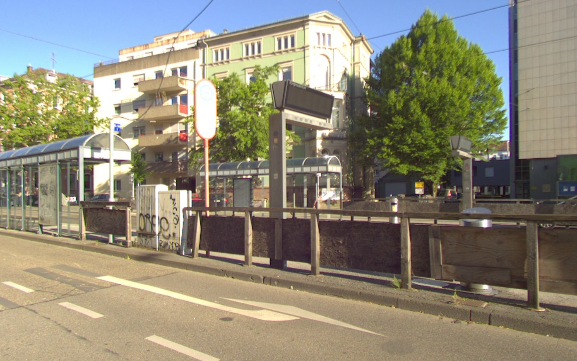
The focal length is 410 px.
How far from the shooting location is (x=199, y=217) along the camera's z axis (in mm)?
8187

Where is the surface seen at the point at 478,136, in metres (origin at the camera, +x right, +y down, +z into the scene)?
(14.32, -3.24, 32.90)

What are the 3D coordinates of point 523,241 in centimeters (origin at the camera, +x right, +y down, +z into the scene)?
(265, 68, 496)

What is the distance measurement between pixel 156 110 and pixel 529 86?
108 feet

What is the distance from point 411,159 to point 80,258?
31948mm

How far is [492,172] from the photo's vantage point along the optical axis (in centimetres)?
6755

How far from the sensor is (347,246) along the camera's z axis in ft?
20.5

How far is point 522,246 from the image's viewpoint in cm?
494

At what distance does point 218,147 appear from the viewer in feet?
105

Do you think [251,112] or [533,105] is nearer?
[251,112]

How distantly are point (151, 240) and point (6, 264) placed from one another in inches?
116

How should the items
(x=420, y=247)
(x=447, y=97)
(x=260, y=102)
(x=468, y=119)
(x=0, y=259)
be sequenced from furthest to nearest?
(x=260, y=102)
(x=468, y=119)
(x=447, y=97)
(x=0, y=259)
(x=420, y=247)

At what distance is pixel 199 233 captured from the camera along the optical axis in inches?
321

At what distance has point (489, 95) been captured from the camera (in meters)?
32.7

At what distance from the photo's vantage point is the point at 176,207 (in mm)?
8573

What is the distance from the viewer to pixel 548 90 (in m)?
34.7

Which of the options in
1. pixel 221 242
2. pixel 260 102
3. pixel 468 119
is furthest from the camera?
pixel 260 102

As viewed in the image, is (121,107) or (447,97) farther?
(121,107)

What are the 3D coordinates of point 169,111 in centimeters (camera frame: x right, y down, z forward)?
(-1179, -666, 3994)

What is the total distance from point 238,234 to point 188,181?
132 ft

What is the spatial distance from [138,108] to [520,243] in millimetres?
43682

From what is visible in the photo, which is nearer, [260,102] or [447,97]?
[447,97]

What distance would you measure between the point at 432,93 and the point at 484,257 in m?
26.3
